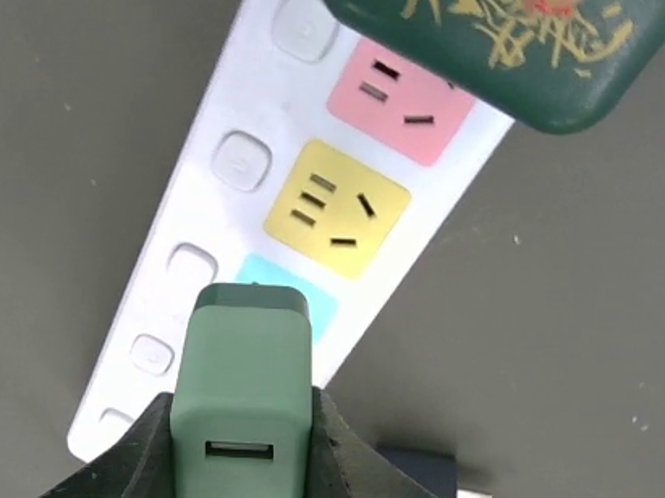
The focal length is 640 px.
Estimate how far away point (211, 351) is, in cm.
12.6
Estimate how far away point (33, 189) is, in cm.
24.7
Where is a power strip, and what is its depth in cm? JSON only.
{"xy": [330, 154], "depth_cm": 17.9}
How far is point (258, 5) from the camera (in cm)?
16.4
